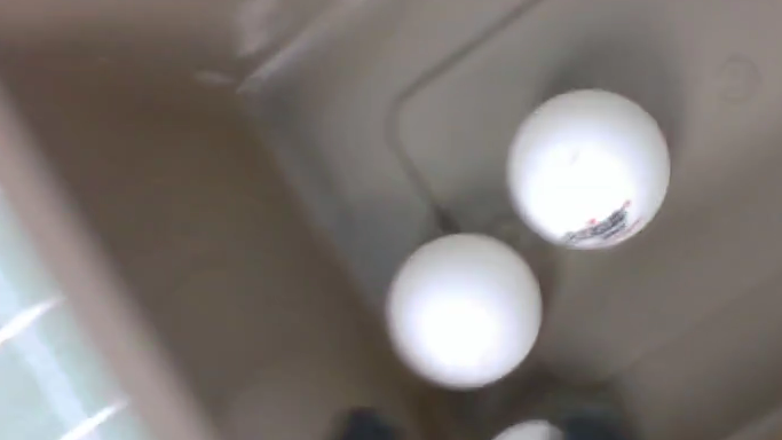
The ball @ column 591, row 154 is roughly 38 millimetres across.
